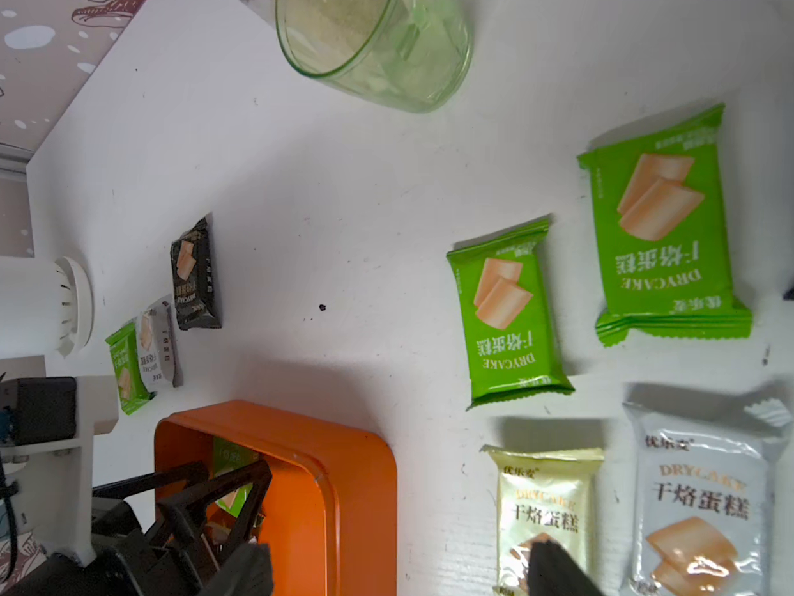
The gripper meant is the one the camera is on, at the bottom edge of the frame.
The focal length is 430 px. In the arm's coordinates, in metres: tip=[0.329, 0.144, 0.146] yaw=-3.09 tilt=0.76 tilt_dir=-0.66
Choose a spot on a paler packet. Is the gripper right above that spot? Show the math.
Paler packet: at (702, 542)
Spot straight below the gripper: (563, 433)
Offset right in the picture ≈ 0.055 m
Offset up in the picture ≈ -0.028 m
Picture right, in the arm's axes = (cos(yaw), sin(yaw)) = (cos(-3.09), sin(-3.09)) = (-0.999, -0.052)
Picture up, in the arm's axes = (-sin(yaw), cos(yaw)) = (0.052, -0.999)
Move = offset right × picture right + offset up × picture up = 0.055 × (-0.999, -0.052) + (-0.028) × (0.052, -0.999) = (-0.056, 0.025) m
New position = tip + move = (0.329, 0.144) + (-0.056, 0.025) = (0.273, 0.169) m
Length of the move = √((-0.056)² + 0.025²) = 0.061 m
Lined up (within 0.02 m)? 0.061 ≥ 0.02, so no
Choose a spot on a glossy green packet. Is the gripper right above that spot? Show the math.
Glossy green packet: at (655, 177)
Spot straight below the gripper: (563, 433)
Offset right in the picture ≈ 0.039 m
Offset up in the picture ≈ 0.104 m
Picture right, in the arm's axes = (cos(yaw), sin(yaw)) = (cos(-3.09), sin(-3.09)) = (-0.999, -0.052)
Picture up, in the arm's axes = (-sin(yaw), cos(yaw)) = (0.052, -0.999)
Move = offset right × picture right + offset up × picture up = 0.039 × (-0.999, -0.052) + 0.104 × (0.052, -0.999) = (-0.034, -0.106) m
New position = tip + move = (0.329, 0.144) + (-0.034, -0.106) = (0.295, 0.038) m
Length of the move = √((-0.034)² + (-0.106)²) = 0.111 m
Lined up (within 0.02 m)? 0.111 ≥ 0.02, so no
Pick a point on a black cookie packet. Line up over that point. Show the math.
Black cookie packet: at (191, 247)
Spot straight below the gripper: (563, 433)
Offset right in the picture ≈ -0.305 m
Offset up in the picture ≈ 0.108 m
Picture right, in the arm's axes = (cos(yaw), sin(yaw)) = (cos(-3.09), sin(-3.09)) = (-0.999, -0.052)
Picture up, in the arm's axes = (-sin(yaw), cos(yaw)) = (0.052, -0.999)
Move = offset right × picture right + offset up × picture up = -0.305 × (-0.999, -0.052) + 0.108 × (0.052, -0.999) = (0.310, -0.092) m
New position = tip + move = (0.329, 0.144) + (0.310, -0.092) = (0.639, 0.052) m
Length of the move = √(0.310² + (-0.092)²) = 0.323 m
Lined up before moving (within 0.02 m)? 0.323 ≥ 0.02, so no
